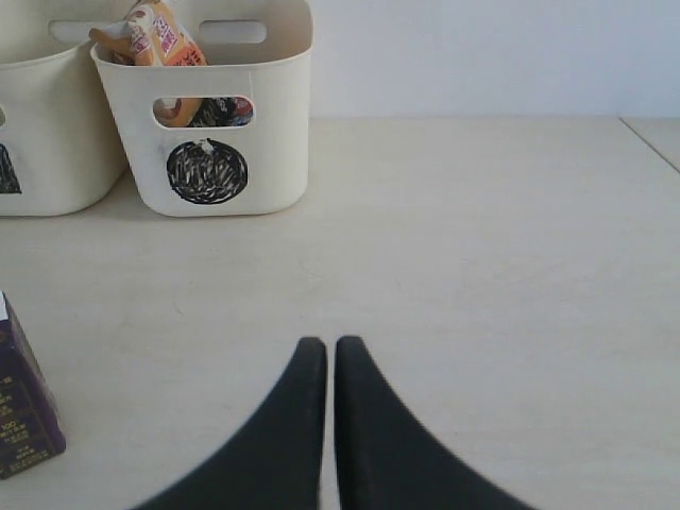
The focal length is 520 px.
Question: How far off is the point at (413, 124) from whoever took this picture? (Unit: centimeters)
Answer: 65.4

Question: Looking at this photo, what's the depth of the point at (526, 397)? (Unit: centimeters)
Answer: 32.2

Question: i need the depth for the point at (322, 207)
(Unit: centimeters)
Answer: 49.9

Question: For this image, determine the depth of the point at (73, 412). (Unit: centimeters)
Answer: 31.5

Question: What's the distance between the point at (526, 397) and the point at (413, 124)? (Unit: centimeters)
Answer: 40.8

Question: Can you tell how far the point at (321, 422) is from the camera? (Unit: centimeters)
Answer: 8.5

